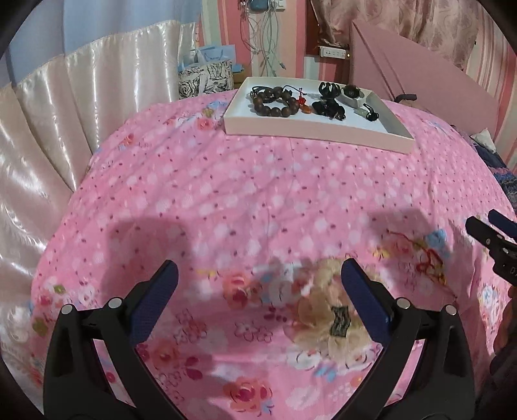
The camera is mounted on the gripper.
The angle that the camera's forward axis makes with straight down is 37°.
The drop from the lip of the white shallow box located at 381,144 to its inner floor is 0.032 metres.
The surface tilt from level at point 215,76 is 72°.
